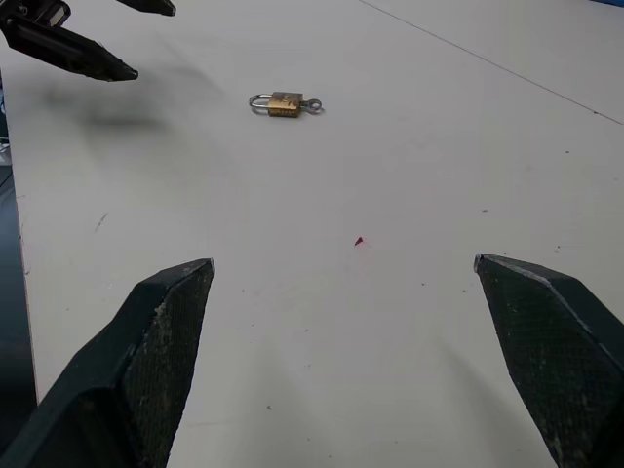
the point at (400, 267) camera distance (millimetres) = 192
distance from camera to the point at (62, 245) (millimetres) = 209
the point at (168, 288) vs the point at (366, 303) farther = point at (366, 303)
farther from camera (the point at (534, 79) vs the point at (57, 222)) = point at (534, 79)
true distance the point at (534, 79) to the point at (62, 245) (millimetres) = 369
